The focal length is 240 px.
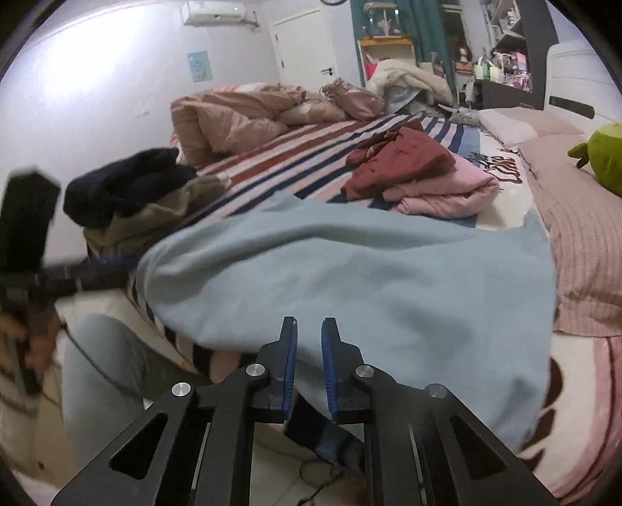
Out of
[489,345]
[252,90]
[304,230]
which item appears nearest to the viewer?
[489,345]

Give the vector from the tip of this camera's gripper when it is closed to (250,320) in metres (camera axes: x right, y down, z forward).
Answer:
(-0.041, 0.004, 0.036)

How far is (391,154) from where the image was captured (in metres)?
0.355

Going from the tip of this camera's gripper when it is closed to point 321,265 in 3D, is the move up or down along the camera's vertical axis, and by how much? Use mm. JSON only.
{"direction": "up", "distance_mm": 35}

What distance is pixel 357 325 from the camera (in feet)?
0.486

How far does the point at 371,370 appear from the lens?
0.077 meters

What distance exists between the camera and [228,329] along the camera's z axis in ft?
0.548

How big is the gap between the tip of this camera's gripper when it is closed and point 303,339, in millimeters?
12

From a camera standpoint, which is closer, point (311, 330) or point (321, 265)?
point (311, 330)

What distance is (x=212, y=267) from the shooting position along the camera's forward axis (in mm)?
203

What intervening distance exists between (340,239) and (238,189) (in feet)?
1.141

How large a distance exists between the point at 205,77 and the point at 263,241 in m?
3.029

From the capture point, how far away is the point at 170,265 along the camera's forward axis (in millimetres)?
199

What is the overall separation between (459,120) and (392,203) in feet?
3.347

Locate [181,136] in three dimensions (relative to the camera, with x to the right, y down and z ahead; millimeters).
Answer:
(-430, -439, 657)

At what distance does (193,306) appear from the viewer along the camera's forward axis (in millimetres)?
192

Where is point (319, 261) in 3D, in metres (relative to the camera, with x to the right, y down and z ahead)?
(0.011, -0.002, 0.190)

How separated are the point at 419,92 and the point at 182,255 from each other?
1.994m

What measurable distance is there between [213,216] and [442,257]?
368mm

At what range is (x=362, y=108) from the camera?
3.056 feet

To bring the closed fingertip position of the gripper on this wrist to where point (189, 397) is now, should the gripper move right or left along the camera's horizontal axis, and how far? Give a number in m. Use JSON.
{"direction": "left", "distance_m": 0.038}

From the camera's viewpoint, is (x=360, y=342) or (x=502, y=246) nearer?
(x=360, y=342)

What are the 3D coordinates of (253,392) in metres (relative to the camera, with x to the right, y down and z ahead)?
(-0.017, 0.042, 0.070)

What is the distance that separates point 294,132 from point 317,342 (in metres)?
1.021

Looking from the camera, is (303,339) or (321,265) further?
(321,265)

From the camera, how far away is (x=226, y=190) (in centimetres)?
47.9

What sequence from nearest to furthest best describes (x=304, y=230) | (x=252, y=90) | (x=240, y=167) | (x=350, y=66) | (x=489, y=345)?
(x=489, y=345), (x=304, y=230), (x=240, y=167), (x=252, y=90), (x=350, y=66)
